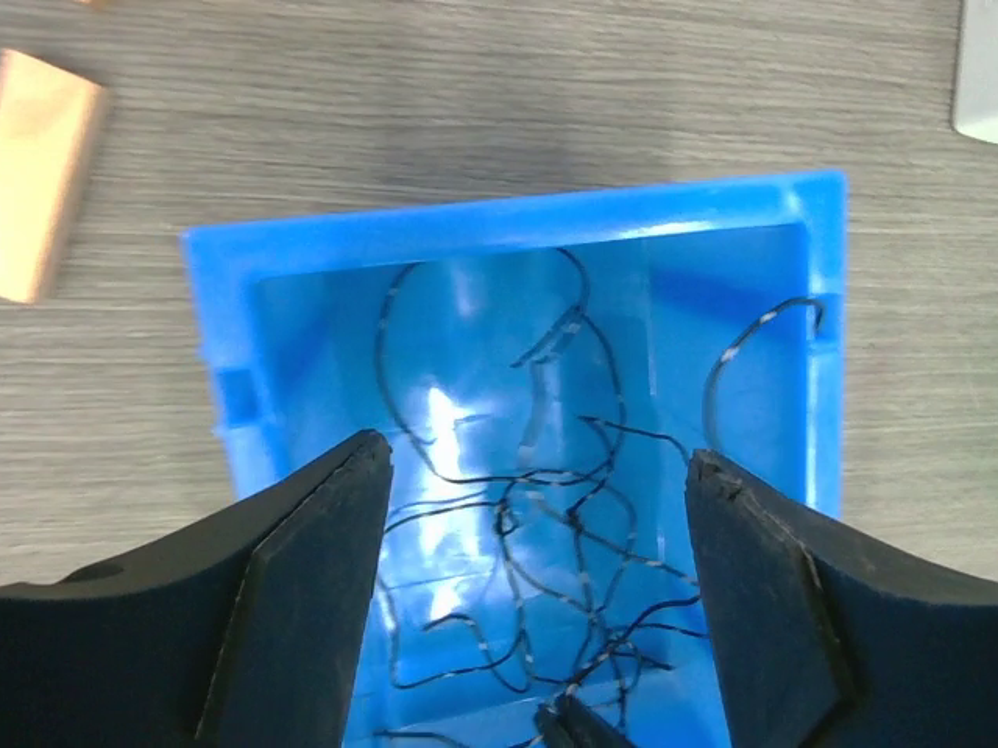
- the blue bin near (566, 315) L/R of the jaws: right
- forward reach from the gripper tips to the blue bin near (566, 315) (millimeters): 109
